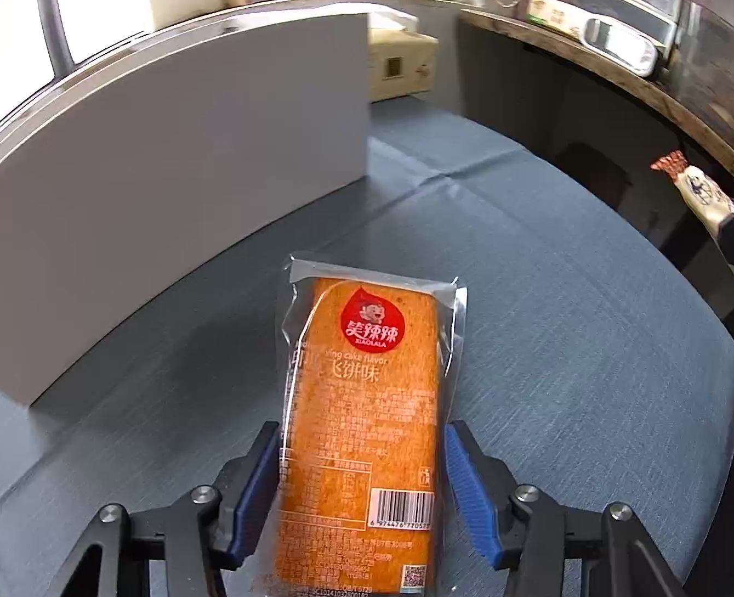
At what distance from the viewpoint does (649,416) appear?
131mm

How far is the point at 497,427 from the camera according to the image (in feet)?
0.432

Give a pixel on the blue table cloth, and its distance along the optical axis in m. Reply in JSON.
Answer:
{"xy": [564, 345], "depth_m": 0.157}

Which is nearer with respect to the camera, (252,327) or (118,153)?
(118,153)

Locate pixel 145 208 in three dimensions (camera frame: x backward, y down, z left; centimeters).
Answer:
(-13.2, -4.7, 10.5)

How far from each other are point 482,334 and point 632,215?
1.244 meters

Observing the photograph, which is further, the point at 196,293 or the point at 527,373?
the point at 196,293

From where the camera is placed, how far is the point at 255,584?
8.9 cm

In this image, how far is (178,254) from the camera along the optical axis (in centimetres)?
16.4

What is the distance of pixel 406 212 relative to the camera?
8.30 inches

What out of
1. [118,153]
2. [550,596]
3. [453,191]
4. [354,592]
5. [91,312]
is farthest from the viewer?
[453,191]

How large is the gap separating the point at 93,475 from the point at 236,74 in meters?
0.203

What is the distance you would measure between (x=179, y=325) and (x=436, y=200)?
177mm

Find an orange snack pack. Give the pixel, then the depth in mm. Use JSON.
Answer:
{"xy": [362, 427], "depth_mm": 114}

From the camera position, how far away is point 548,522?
0.191ft

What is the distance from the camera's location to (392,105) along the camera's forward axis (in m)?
0.326

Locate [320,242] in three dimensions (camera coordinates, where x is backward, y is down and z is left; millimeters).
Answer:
(-193, -33, 26)

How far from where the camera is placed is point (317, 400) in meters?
0.118

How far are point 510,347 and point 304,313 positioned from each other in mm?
100
